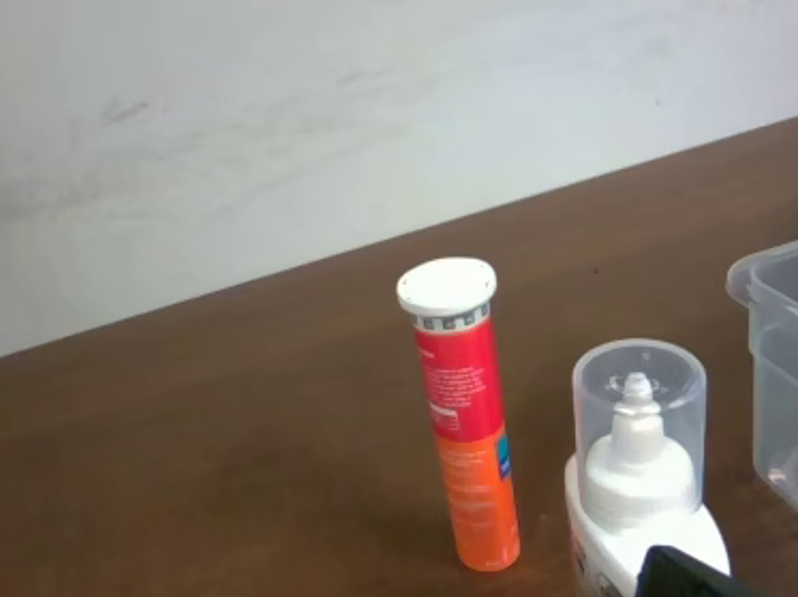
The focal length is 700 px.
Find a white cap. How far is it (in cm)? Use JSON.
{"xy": [636, 375], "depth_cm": 16.7}
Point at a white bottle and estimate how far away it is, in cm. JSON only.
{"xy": [632, 488], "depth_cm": 17.8}
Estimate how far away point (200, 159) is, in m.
0.58
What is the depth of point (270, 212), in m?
0.61
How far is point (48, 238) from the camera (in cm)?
58.7
